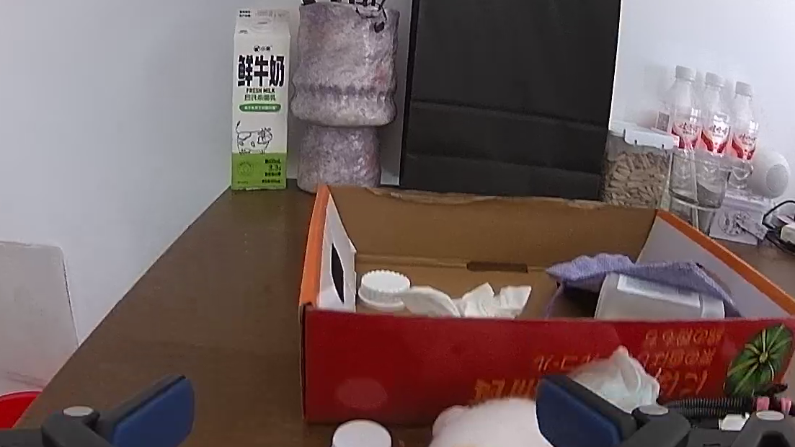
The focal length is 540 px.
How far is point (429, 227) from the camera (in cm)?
46.9
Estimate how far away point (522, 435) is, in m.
0.203
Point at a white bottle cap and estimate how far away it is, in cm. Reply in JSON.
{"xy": [360, 445], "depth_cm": 25.0}
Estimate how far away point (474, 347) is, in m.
0.253
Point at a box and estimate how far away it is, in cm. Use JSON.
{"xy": [396, 370], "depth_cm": 25.8}
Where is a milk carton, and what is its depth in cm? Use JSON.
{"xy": [260, 32], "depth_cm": 61.7}
